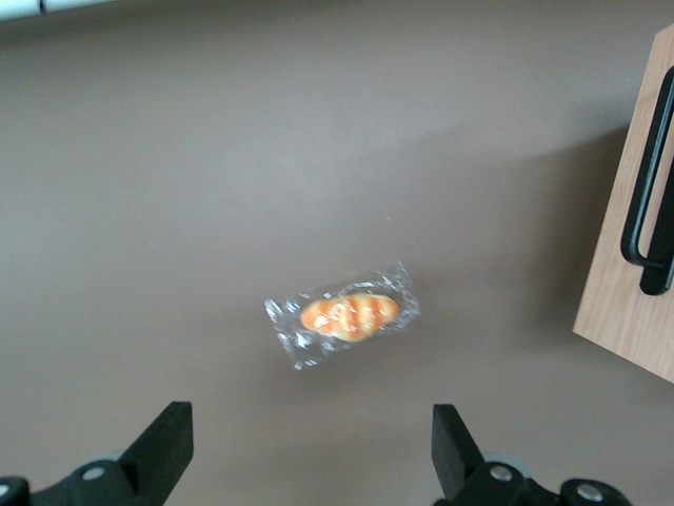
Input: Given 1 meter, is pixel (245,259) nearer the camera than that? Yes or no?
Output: yes
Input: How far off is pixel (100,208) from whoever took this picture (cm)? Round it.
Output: ~53 centimeters
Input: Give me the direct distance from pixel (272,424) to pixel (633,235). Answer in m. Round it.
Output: ~0.48 meters
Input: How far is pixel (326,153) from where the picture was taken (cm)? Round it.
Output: ~53 centimeters
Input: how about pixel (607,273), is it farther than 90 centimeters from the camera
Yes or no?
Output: no
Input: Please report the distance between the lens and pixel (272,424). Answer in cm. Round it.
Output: ~57 centimeters
